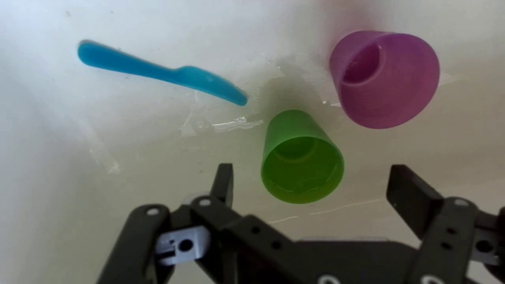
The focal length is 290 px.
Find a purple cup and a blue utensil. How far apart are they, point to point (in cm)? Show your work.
Purple cup: pixel (384, 66), depth ~ 28.7 cm
Blue utensil: pixel (99, 56), depth ~ 28.5 cm
Difference across the image ~ 28.2 cm
Depth difference = 28.7 - 28.5 = 0.2 cm
Total distance = sqrt(difference across the image**2 + depth difference**2) = sqrt(28.2**2 + 0.2**2) = 28.2 cm
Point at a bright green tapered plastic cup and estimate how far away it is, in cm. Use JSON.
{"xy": [302, 165], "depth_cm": 31.8}
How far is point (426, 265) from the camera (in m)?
0.074
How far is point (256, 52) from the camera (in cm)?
29.2
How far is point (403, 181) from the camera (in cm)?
14.4
